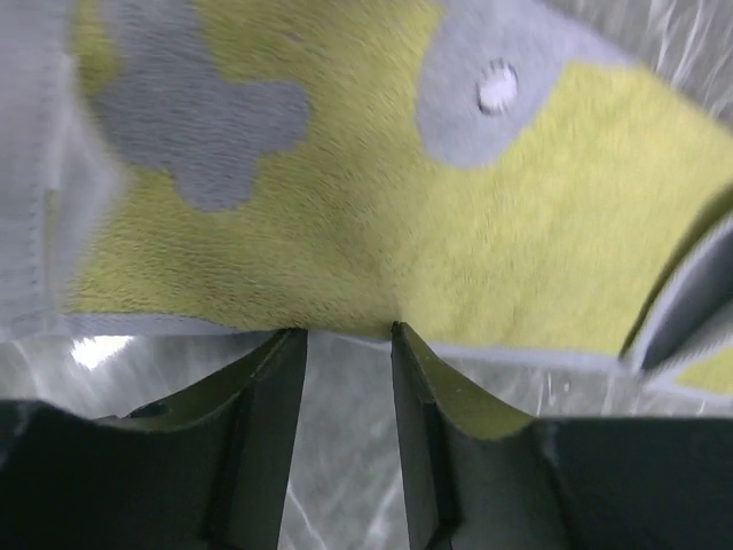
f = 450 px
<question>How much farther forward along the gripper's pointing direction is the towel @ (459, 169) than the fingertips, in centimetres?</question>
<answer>Roughly 4.0cm</answer>
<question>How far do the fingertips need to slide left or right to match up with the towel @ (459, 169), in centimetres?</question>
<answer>Right 3.7cm</answer>
